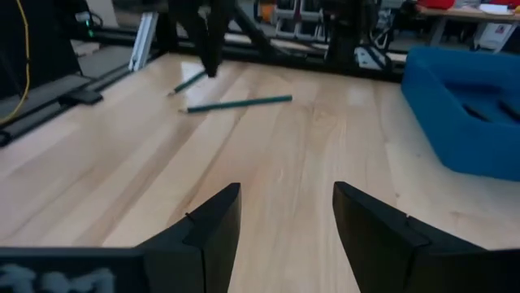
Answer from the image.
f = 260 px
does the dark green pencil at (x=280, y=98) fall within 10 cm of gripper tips no
